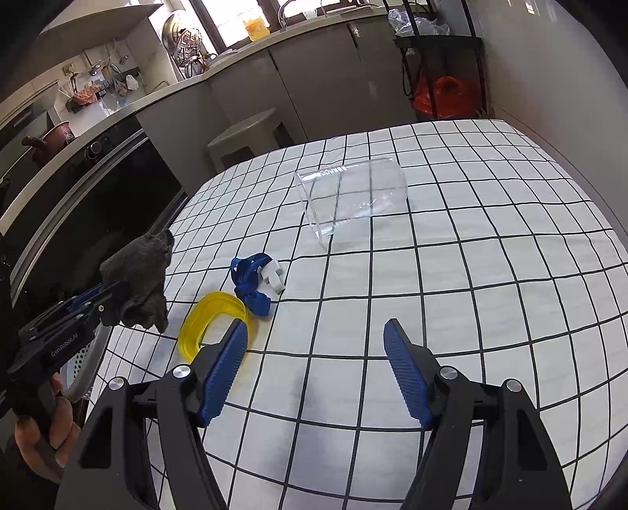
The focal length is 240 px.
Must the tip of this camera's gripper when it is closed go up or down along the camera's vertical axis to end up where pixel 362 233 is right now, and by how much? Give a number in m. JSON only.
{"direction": "up", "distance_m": 0.069}

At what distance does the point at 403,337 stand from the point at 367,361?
6.0cm

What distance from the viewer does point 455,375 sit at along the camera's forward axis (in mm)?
68

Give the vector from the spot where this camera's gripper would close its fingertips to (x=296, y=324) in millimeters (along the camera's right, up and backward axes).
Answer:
(-16, -7, -55)

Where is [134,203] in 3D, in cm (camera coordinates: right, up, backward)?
(-56.9, 20.2, -58.0)

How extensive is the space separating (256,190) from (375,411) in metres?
0.35

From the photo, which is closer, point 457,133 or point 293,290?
point 293,290

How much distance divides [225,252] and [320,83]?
3.112 ft

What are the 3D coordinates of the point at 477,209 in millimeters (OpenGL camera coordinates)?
(157, 57, -192)

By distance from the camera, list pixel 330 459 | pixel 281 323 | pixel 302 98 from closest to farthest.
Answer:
pixel 330 459 → pixel 281 323 → pixel 302 98

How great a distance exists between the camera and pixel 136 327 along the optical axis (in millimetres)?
262

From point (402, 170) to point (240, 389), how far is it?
0.29 m

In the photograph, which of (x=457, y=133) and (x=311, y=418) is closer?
(x=311, y=418)

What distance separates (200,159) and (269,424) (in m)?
1.01

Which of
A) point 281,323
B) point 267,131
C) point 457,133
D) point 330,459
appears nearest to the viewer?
point 330,459

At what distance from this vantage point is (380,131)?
35.8 cm

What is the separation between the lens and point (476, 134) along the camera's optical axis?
27.4 centimetres

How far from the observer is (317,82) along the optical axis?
32.02 inches

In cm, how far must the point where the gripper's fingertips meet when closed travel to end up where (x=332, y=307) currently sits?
5.6

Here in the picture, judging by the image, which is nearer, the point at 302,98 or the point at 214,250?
the point at 214,250

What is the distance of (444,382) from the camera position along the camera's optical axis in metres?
0.07

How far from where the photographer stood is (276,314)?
0.645 feet

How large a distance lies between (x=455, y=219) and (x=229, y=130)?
1.03m

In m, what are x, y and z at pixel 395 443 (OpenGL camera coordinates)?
(0.046, -0.101, -0.107)

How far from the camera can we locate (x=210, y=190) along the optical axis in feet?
1.52

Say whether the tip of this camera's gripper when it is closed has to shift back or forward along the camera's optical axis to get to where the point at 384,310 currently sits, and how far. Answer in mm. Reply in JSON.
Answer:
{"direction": "forward", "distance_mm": 37}

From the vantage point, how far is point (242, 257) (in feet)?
0.87
